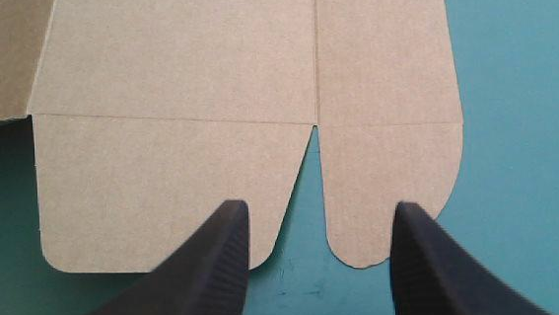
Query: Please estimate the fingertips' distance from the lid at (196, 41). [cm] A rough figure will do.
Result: 26
